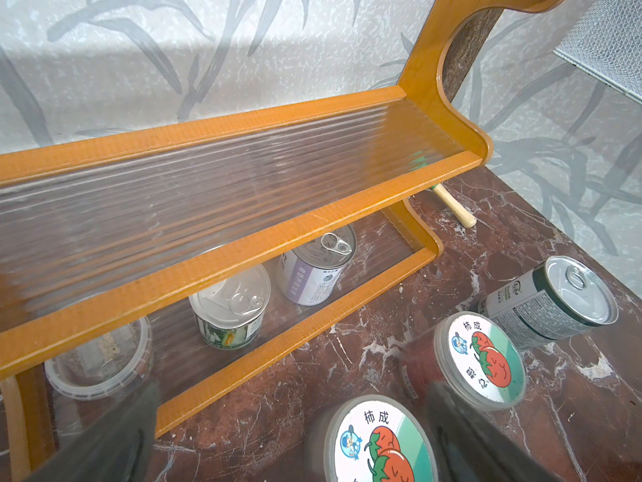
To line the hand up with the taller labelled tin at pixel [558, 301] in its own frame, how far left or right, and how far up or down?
27.3 centimeters to the right, 8.7 centimeters down.
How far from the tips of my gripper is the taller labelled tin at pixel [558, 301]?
32.8 centimeters.
